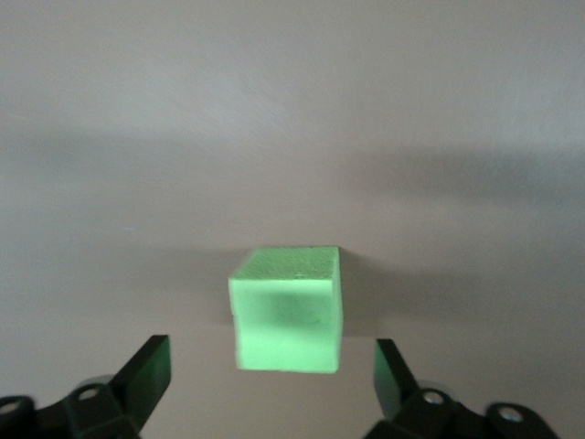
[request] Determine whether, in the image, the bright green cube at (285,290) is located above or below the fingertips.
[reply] above
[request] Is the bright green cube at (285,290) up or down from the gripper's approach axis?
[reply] up
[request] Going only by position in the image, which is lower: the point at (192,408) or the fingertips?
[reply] the point at (192,408)
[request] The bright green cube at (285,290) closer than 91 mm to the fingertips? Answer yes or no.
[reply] yes
